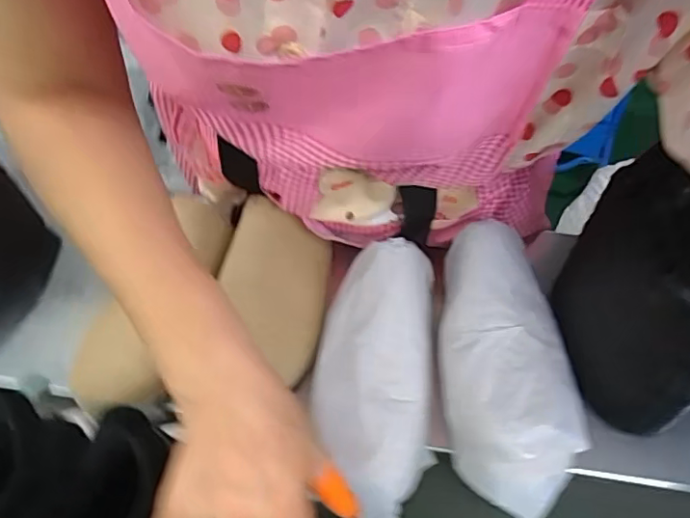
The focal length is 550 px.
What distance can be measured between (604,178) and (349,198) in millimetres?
606

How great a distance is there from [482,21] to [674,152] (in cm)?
10.4

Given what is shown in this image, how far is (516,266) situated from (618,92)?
0.783ft

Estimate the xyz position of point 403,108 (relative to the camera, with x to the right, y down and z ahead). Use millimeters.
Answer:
(27, -69, 251)

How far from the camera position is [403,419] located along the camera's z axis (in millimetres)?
423

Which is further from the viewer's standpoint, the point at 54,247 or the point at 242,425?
the point at 54,247

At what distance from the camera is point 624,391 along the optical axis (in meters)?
0.390

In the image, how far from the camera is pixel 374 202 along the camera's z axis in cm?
44.9

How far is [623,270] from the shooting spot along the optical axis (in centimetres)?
37.5

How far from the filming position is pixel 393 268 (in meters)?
0.449

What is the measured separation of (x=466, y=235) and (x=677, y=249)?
0.545 feet

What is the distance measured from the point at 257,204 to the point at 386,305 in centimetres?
15.7

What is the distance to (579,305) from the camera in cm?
42.8

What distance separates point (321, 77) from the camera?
0.230 m

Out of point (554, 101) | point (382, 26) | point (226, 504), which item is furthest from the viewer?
point (226, 504)

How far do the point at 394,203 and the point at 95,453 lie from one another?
279mm

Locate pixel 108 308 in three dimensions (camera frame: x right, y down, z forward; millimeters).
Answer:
(-207, 43, 511)

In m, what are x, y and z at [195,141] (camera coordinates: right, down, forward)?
(-0.142, -0.114, 0.545)

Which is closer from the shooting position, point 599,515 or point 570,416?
point 570,416

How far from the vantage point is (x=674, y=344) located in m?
0.349

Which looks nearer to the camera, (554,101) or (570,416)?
(554,101)

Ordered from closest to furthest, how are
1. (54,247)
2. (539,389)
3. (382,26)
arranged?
(382,26) < (539,389) < (54,247)

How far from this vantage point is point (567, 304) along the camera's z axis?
450 mm
